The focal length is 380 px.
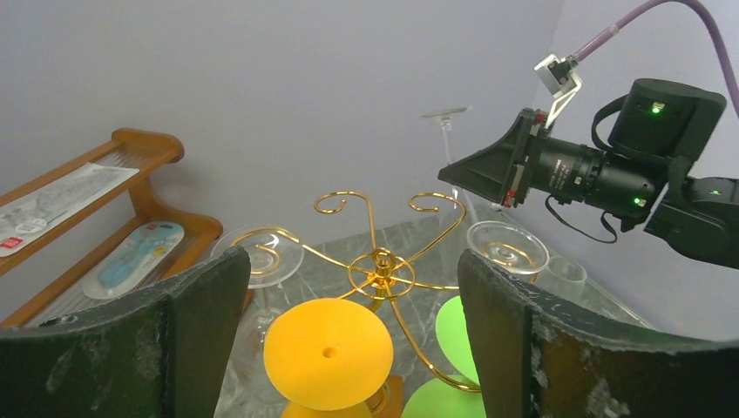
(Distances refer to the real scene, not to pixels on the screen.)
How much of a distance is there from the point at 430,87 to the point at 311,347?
0.653 metres

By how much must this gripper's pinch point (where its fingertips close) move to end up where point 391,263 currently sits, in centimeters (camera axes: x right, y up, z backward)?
(2.6, -2.6, -16.6)

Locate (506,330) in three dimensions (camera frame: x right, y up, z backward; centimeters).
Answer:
(3.6, -3.1, -9.7)

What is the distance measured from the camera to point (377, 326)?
234 mm

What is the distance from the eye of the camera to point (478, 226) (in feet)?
1.115

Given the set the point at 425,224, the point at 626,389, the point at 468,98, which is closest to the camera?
the point at 626,389

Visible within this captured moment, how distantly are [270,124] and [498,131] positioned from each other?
550 mm

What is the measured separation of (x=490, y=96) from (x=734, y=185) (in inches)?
22.57

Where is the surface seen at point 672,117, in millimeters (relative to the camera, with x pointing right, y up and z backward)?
(249, 77, -305)

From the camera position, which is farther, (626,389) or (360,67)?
(360,67)

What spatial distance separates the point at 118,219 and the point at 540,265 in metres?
0.625

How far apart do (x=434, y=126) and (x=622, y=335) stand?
785 millimetres

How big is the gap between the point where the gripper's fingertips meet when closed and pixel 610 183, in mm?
320

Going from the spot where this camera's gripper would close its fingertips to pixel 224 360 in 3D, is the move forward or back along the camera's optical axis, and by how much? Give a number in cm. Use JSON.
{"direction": "back", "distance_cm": 2.6}

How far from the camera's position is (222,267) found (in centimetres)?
12.2

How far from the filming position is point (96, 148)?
0.517 metres

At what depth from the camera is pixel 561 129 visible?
0.850 m

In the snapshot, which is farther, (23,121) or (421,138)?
(421,138)

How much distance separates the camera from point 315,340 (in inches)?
8.75

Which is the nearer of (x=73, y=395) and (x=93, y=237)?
(x=73, y=395)

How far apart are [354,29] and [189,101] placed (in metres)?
0.294

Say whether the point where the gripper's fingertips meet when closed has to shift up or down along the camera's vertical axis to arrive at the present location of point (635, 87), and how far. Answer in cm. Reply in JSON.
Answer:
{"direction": "up", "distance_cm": 12.2}

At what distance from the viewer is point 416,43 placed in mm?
696

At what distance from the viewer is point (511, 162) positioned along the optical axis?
1.283ft

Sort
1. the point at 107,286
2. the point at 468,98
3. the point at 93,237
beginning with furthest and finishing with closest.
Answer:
the point at 468,98, the point at 93,237, the point at 107,286

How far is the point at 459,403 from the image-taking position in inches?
10.69

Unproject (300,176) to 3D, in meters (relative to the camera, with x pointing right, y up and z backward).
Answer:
(-0.133, 0.068, -0.737)
